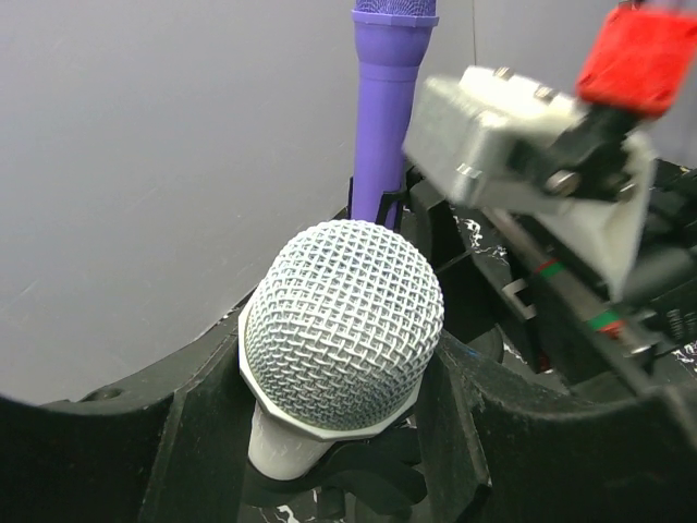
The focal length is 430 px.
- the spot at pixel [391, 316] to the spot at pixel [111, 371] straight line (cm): 61.2
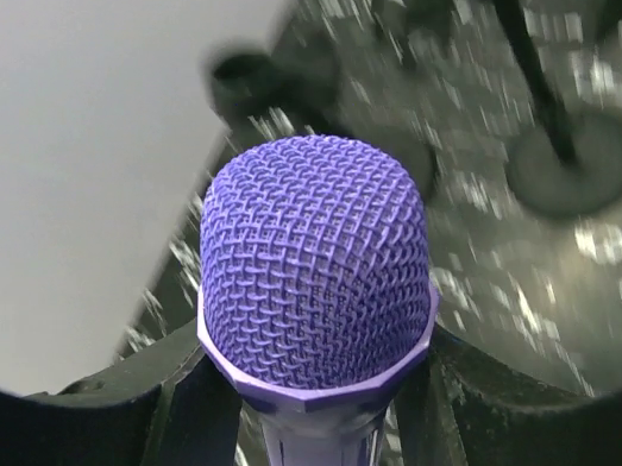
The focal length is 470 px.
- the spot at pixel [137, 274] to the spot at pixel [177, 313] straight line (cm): 9.2
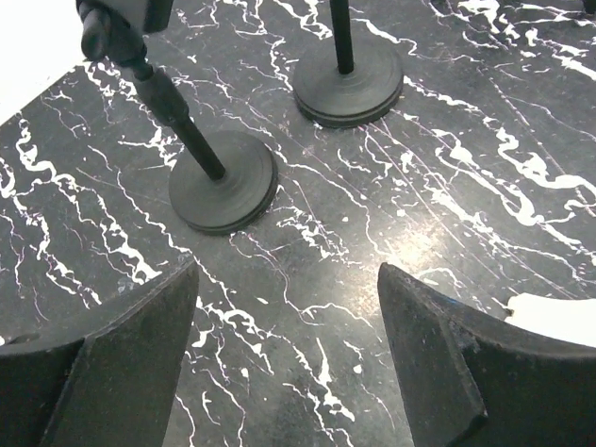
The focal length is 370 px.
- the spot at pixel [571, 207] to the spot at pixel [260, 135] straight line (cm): 28.7
